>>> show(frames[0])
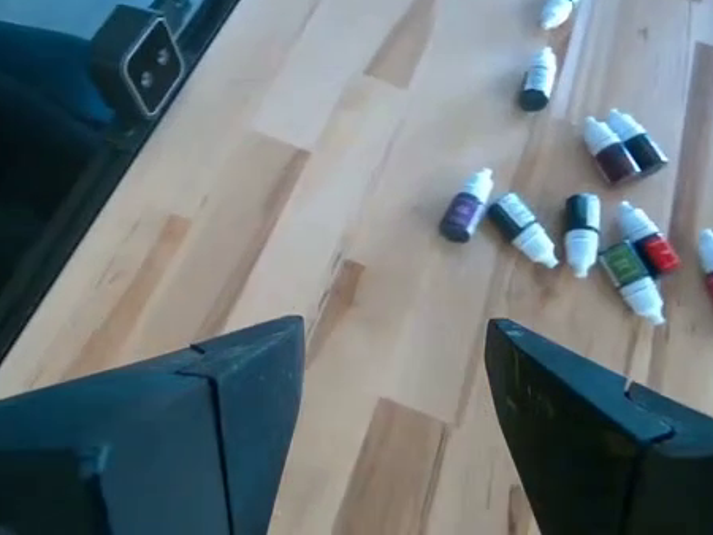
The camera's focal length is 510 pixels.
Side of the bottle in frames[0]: right.
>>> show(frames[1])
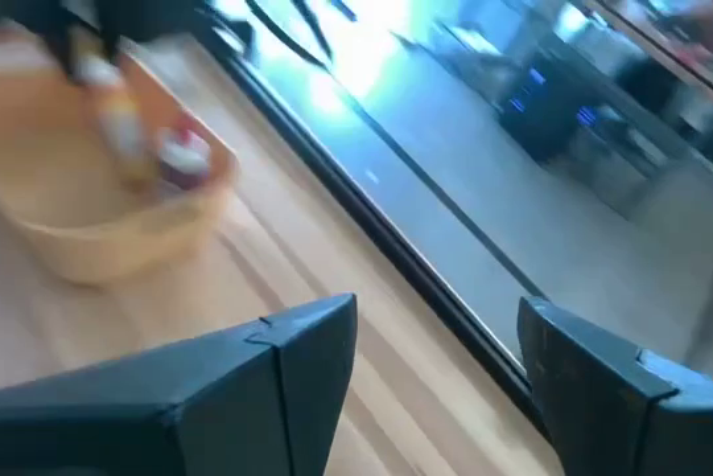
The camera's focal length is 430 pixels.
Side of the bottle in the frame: left.
